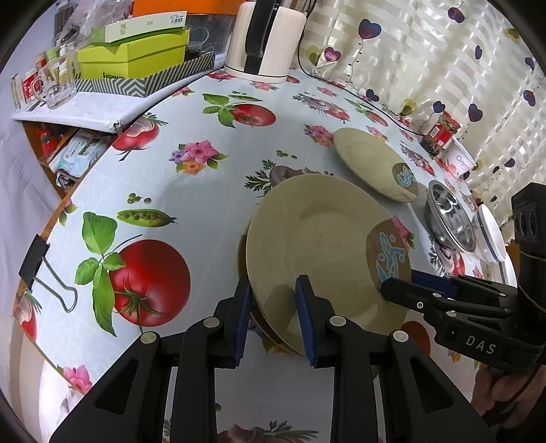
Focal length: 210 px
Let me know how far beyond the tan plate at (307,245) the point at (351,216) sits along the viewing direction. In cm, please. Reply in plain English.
2.5 cm.
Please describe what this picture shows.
The picture shows a table with a cloth patterned with vegetables and flowers, holding plates, a kettle and other kitchen items, with a camera on a black tripod in the foreground.
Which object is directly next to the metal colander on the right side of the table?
A stack of white dishes is next to the metal colander.
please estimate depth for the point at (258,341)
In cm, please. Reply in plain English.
Looks like 13.0 cm.
